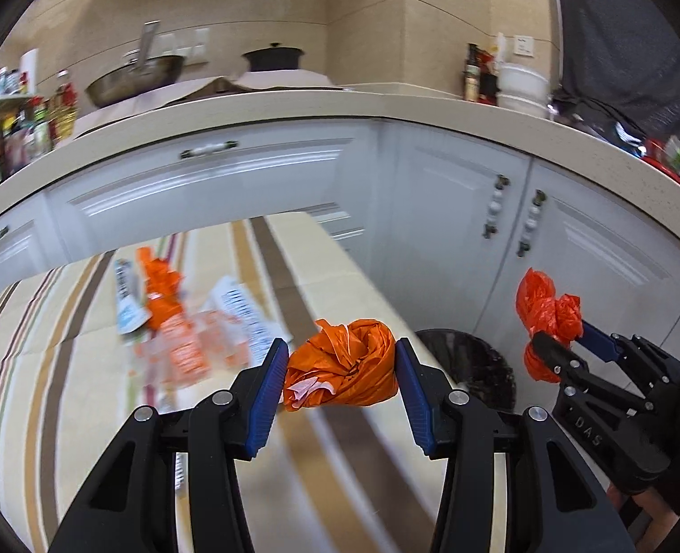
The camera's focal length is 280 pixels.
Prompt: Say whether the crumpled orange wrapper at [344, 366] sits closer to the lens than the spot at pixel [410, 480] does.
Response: Yes.

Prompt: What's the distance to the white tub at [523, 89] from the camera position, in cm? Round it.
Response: 53

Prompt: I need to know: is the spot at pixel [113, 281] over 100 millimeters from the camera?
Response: Yes.

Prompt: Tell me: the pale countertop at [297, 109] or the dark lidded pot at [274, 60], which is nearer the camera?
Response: pale countertop

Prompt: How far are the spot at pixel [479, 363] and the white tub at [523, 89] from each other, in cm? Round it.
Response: 77

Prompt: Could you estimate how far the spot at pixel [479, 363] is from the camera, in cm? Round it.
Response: 51

